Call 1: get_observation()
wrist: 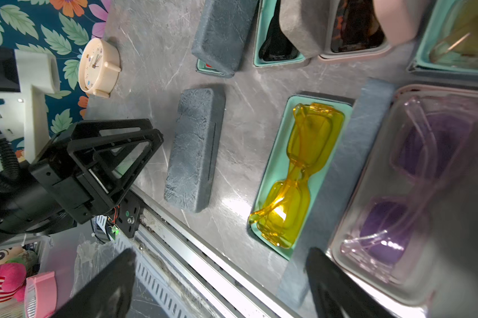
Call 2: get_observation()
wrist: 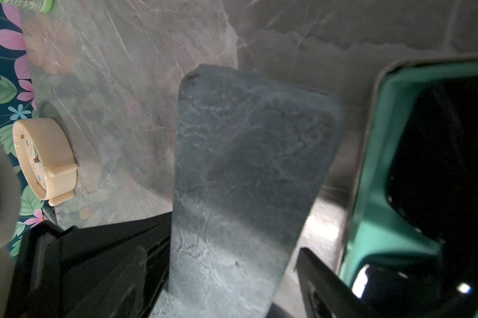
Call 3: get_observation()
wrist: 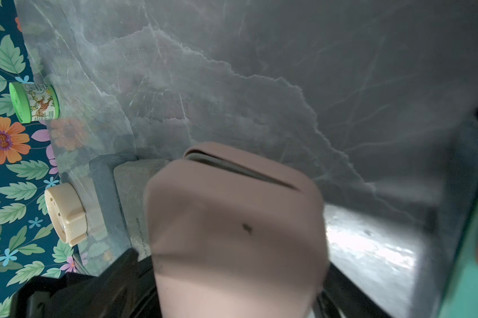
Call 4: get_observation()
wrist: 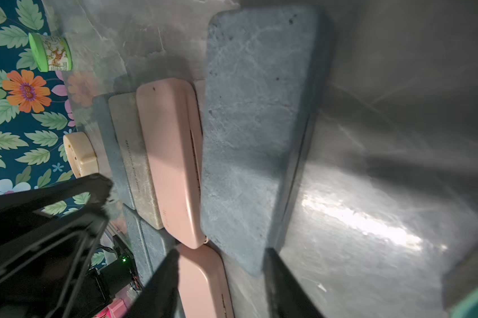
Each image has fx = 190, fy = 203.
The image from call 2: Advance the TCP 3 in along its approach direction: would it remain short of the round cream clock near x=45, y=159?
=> yes
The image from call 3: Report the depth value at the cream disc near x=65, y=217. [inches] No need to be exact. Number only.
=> 15
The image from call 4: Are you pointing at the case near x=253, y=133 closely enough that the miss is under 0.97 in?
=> no
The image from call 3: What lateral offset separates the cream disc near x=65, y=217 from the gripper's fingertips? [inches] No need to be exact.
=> 12 to the left
